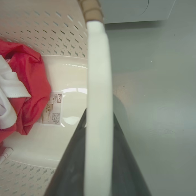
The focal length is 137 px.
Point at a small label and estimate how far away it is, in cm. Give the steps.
Position in the image: (52, 108)
Edge pixels: (49, 123), (51, 93)
Span in the image = √((51 − 49)² + (123 − 93)²) = 30 px
Actual span ≈ 5.0 cm
Distance = focal length × actual span / span in the image = 137 × 5.0 / 30 = 22.8 cm
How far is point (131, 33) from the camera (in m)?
0.22
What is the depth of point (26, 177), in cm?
19.8
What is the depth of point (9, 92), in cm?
16.9
